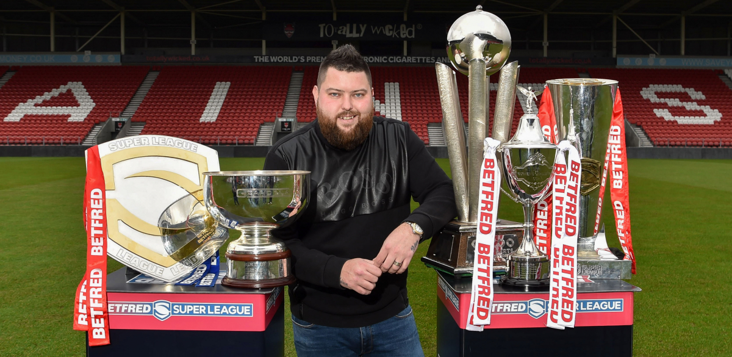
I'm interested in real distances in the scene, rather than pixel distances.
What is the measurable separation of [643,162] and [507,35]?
15189 millimetres

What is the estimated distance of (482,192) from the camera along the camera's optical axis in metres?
1.42

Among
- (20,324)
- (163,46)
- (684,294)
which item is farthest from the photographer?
(163,46)

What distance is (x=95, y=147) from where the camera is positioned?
4.72 feet

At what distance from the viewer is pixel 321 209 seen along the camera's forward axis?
1663 millimetres

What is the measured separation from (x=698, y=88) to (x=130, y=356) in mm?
23834

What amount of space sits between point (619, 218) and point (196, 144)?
135 cm

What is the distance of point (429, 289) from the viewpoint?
3.57 m

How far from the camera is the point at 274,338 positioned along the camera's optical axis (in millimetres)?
1649

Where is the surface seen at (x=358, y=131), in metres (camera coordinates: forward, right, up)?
(1.61, -0.02, 0.14)

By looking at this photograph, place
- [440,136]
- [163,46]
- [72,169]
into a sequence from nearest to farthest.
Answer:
1. [72,169]
2. [440,136]
3. [163,46]

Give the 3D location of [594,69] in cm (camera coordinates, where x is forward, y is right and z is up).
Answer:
(2194, 913, 436)

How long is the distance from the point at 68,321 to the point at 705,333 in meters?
3.30

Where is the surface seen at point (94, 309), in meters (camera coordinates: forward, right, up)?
(1.46, -0.72, -0.35)

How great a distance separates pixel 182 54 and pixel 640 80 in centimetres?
1802

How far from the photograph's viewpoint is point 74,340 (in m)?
2.66

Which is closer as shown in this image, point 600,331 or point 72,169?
point 600,331

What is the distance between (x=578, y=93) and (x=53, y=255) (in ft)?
14.1

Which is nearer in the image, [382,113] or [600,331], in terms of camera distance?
[600,331]

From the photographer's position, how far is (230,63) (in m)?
22.0

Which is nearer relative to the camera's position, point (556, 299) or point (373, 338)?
point (556, 299)

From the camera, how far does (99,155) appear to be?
1.48 metres

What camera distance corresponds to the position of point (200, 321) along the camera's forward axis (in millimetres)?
1487
